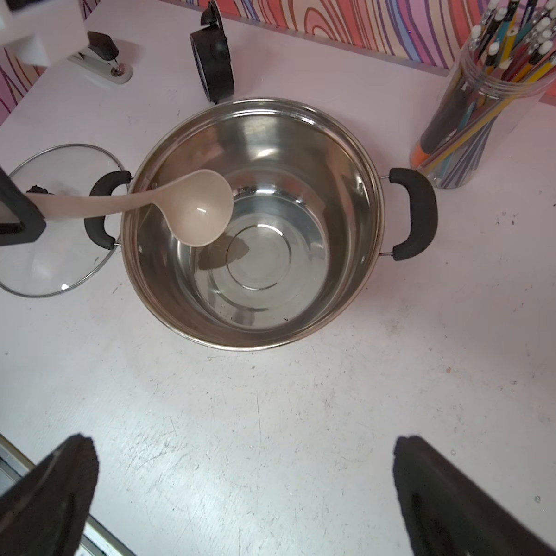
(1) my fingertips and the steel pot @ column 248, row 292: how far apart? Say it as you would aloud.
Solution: three hundred twenty-two millimetres
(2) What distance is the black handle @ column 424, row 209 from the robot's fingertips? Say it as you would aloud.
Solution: two hundred sixty-five millimetres
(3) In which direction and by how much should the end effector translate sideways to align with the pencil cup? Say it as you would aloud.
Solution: right two hundred twenty-seven millimetres
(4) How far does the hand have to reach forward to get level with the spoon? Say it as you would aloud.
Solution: three hundred twenty-one millimetres
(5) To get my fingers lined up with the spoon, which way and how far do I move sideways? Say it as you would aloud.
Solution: left seventy millimetres
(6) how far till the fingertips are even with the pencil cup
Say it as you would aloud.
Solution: two hundred eighty-three millimetres
